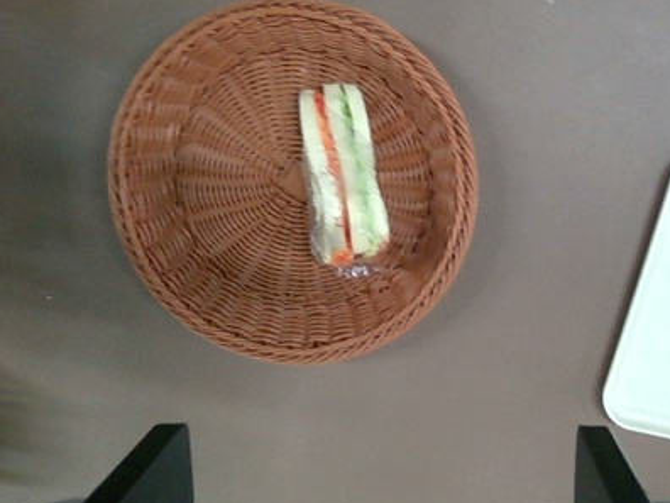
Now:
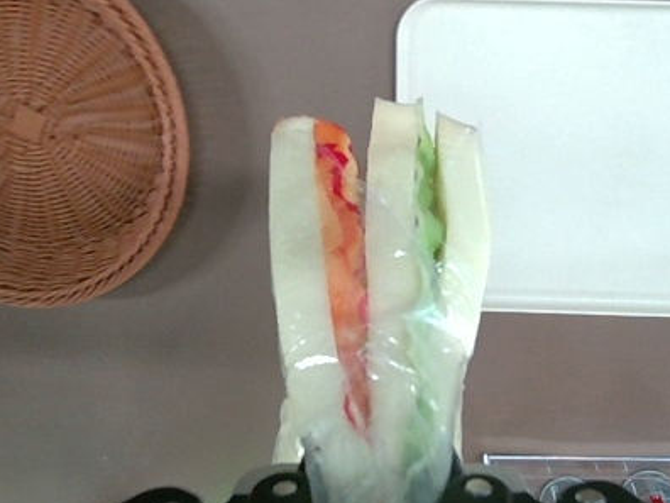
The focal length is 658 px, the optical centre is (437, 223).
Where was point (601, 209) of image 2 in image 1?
out of view
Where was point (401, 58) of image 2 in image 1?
[665, 196]
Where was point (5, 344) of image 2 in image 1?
[192, 383]
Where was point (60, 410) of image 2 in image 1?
[225, 458]
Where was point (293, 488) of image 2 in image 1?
on the gripper
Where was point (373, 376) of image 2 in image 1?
out of view
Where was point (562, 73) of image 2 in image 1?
out of view
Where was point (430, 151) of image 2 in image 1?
moved
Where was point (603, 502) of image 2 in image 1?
on the gripper
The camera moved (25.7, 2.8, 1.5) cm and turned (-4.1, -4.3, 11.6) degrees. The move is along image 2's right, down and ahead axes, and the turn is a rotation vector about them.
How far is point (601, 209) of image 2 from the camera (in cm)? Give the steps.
Match in image 1: out of view, so can't triangulate
Estimated depth ≈ 56.7 cm
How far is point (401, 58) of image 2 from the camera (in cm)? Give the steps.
Match in image 1: (665, 196)
Lens distortion: small
Without the rotation = (665, 196) rotated by (4.1, 4.3, -11.6) degrees = (708, 95)
Shift in x = 708 - 401 = 307 px
Pixels from centre = 708 - 437 = 271 px
Depth = (focal length * move right - pixels from centre * move ahead) / shift = (658 * 25.7 - 271 * 1.5) / 307 = (16910.6 - 406.5) / 307 = 16504.1 / 307 = 53.8 cm
